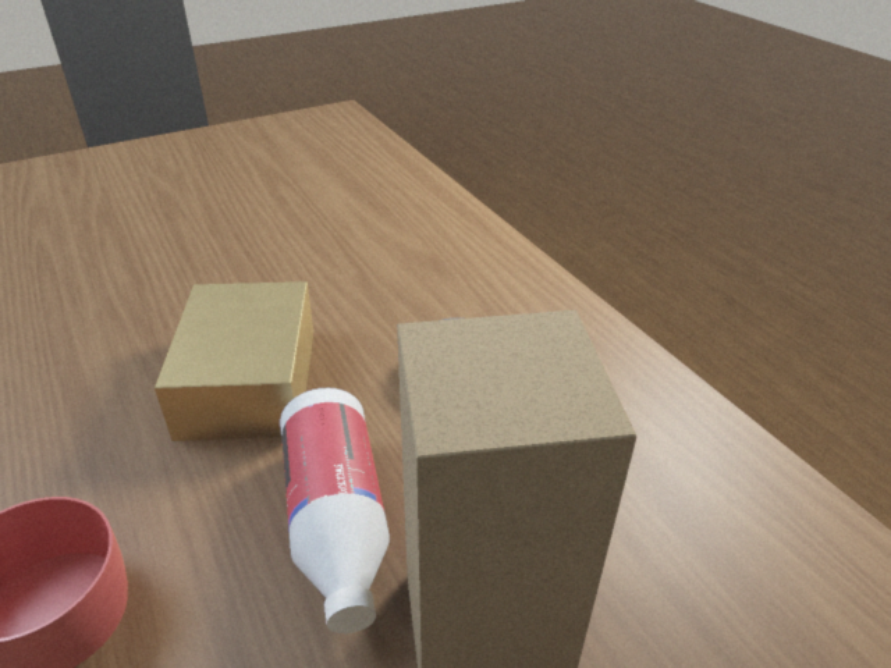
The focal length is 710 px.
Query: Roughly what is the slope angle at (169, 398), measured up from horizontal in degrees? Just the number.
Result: 90
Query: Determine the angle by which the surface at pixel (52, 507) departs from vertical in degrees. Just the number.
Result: 1
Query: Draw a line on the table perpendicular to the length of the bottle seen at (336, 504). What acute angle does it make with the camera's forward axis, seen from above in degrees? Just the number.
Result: 77
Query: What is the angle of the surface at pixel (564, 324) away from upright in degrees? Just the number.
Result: 90
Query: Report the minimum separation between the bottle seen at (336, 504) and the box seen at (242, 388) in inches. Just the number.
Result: 0.6
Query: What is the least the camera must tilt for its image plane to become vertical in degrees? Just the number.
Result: 38
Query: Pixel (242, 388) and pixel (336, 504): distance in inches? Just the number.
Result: 5.8
